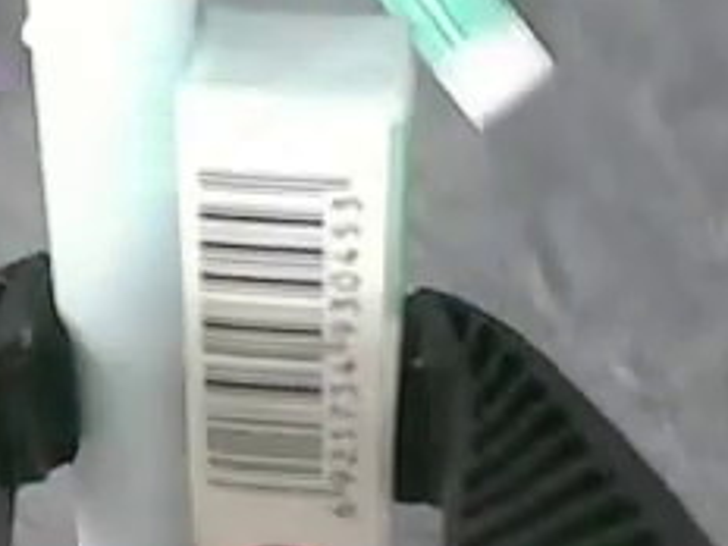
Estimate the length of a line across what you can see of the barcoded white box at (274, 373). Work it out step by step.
Physical size ≈ 1.8 cm
Opposite edges: (185, 370), (395, 379)
Size in the image = √((395 − 185)² + (379 − 370)²) = 210 px
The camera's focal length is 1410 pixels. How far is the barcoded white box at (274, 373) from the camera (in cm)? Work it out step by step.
Distance = focal length × physical size ÷ size in the image = 1410 × 1.8 ÷ 210 = 12.1 cm
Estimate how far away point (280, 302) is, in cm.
11.6
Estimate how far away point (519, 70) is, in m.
0.280
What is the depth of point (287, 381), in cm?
11.9
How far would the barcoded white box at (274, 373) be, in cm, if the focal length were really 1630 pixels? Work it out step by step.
Distance = focal length × physical size ÷ size in the image = 1630 × 1.8 ÷ 210 = 14.0 cm
